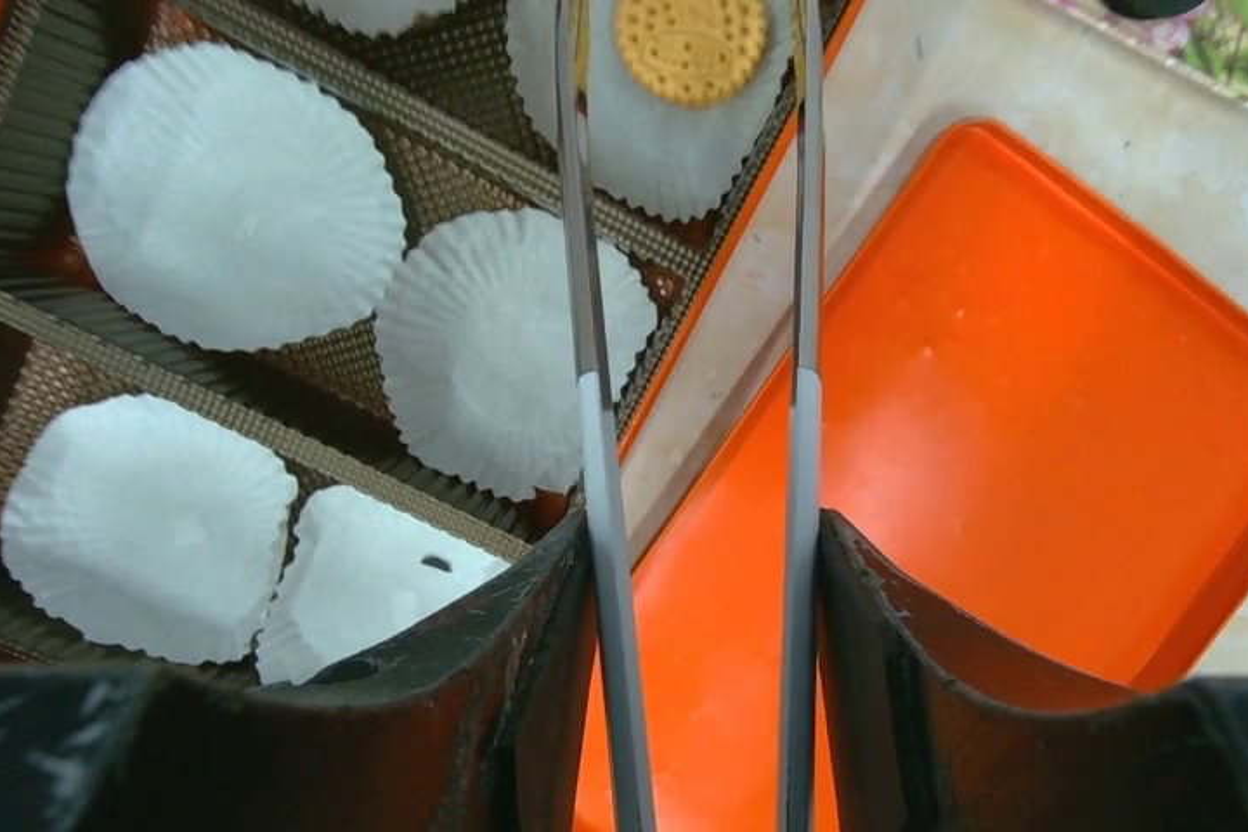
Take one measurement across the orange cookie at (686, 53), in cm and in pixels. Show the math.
Physical span ≈ 4.6 cm
Opposite edges: (619, 53), (763, 53)
Apparent span = 763 − 619 = 144 px
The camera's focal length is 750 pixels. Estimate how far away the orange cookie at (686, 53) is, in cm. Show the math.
Depth = focal length × physical span ÷ apparent span = 750 × 4.6 ÷ 144 = 24.0 cm
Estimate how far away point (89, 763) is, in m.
0.032
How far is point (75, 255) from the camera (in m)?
0.241
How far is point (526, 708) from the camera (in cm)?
8.5
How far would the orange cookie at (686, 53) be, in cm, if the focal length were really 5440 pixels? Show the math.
Depth = focal length × physical span ÷ apparent span = 5440 × 4.6 ÷ 144 = 173.8 cm
